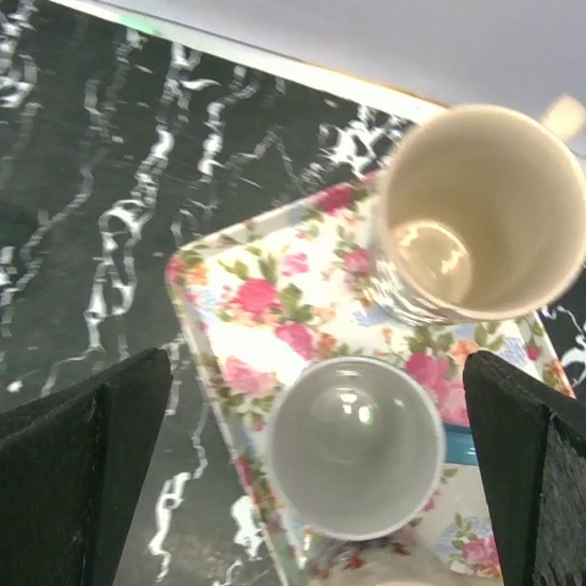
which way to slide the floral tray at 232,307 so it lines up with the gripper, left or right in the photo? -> Right
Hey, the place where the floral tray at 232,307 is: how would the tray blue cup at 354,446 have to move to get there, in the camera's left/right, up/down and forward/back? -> 8.0 cm left / 8.8 cm up / 1.0 cm forward
